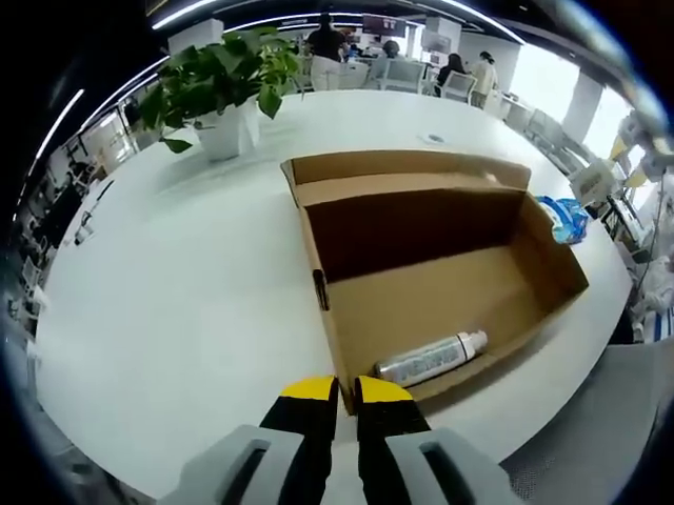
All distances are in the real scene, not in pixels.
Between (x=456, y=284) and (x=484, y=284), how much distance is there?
0.043 m

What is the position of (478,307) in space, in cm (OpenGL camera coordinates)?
(14.9, -3.7, -22.0)

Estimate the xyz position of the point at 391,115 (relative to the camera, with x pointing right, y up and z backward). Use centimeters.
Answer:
(13.0, 47.5, -52.5)

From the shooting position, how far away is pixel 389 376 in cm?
16.1

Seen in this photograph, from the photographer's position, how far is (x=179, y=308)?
214 millimetres

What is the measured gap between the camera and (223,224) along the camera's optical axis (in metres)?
0.282

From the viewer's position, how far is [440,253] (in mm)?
258

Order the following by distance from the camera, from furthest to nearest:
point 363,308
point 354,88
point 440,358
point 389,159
1. point 354,88
2. point 389,159
3. point 363,308
4. point 440,358

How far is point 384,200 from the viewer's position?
18.4 cm

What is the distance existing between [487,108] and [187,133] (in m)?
4.047

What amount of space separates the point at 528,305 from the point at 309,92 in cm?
304.0

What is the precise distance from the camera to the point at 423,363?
165 mm

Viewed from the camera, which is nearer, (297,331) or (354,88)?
(297,331)

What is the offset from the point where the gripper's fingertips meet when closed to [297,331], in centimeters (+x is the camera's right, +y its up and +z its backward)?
(-4.6, -0.5, -8.4)

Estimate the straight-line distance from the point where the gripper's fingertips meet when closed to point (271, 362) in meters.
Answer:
0.103

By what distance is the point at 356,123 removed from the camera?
1.550ft

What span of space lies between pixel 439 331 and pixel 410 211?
0.123m

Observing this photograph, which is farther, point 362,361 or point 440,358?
point 362,361

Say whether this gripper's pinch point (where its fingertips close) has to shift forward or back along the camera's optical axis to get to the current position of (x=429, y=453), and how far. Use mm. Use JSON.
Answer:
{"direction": "back", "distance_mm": 75}

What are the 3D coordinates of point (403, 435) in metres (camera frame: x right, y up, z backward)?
(0.018, -0.051, -0.056)

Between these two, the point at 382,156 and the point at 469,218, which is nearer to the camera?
the point at 469,218

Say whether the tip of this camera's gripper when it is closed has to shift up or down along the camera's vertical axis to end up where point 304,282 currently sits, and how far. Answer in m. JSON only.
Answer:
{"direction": "up", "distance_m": 0.042}

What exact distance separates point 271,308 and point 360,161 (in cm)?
24.0

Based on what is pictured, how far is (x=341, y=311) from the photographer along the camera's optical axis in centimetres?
21.6

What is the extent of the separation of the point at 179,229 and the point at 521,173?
1.733 feet

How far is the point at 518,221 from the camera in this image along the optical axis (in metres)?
0.238

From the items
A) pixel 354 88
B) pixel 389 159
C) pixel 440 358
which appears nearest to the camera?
pixel 440 358
